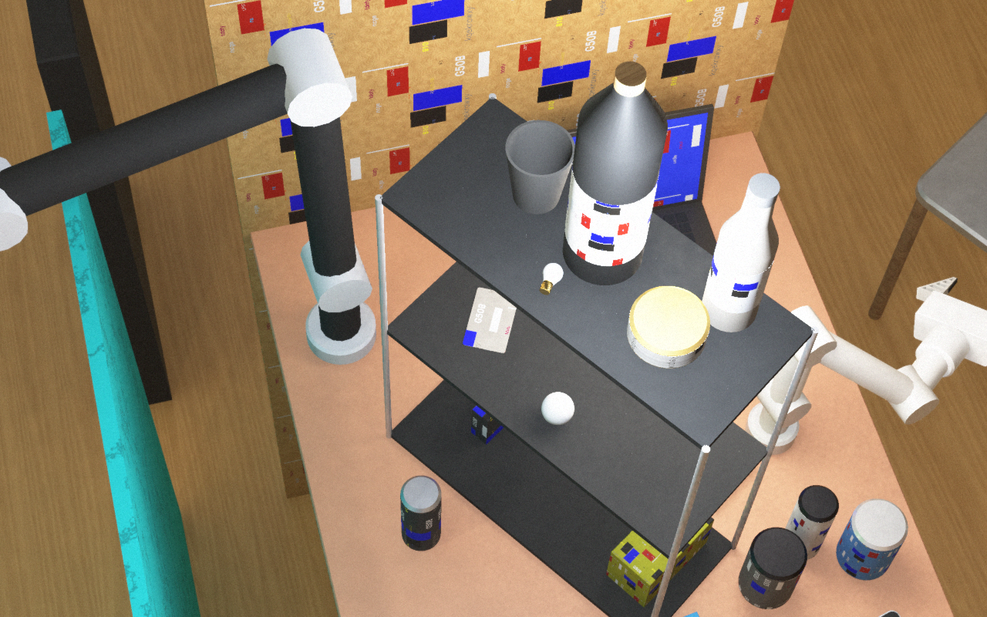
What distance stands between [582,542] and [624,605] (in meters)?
0.10

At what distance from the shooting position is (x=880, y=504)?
7.598 feet

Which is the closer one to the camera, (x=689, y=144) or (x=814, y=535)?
(x=814, y=535)

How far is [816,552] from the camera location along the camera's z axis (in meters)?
2.38

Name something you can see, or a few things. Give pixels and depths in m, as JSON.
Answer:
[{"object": "bulb", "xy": [550, 277], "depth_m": 1.890}]

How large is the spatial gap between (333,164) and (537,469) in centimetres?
55.9

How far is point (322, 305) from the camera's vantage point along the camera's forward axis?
2.38 meters

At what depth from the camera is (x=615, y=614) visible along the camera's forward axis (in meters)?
2.33

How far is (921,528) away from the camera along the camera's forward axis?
3.45 metres

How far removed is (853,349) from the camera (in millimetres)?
2278

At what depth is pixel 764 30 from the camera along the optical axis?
8.314 feet

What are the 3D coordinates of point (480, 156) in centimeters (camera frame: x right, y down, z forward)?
(-1.4, -17.1, 199.0)

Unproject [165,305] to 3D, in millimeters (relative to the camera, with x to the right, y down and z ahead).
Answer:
(-678, -7, 3656)

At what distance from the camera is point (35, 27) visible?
262.0cm

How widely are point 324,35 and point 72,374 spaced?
5.685ft

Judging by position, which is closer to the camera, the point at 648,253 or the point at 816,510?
the point at 648,253

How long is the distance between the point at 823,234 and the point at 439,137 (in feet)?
4.85
